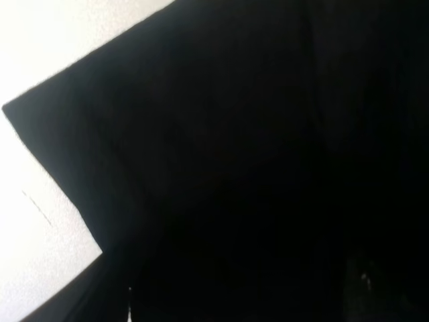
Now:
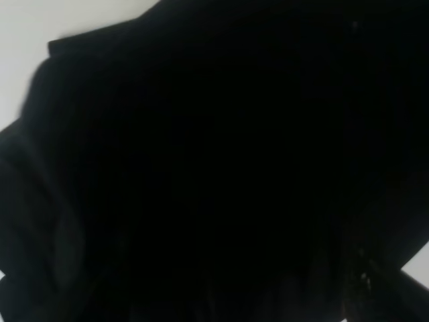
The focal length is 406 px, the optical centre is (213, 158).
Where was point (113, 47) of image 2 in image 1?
out of view
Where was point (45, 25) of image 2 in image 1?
out of view
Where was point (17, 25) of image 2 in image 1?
out of view
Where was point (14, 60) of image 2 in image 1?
out of view
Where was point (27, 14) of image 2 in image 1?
out of view
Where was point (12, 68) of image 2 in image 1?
out of view
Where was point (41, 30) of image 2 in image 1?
out of view
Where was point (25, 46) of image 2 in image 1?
out of view
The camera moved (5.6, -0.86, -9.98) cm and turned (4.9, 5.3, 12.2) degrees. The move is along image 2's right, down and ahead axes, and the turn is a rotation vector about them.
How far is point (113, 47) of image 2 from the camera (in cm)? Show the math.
Same point in image 1: out of view, so can't triangulate
Estimated depth ≈ 18.8 cm
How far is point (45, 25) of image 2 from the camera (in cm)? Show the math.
Same point in image 1: out of view, so can't triangulate
Estimated depth ≈ 19.3 cm
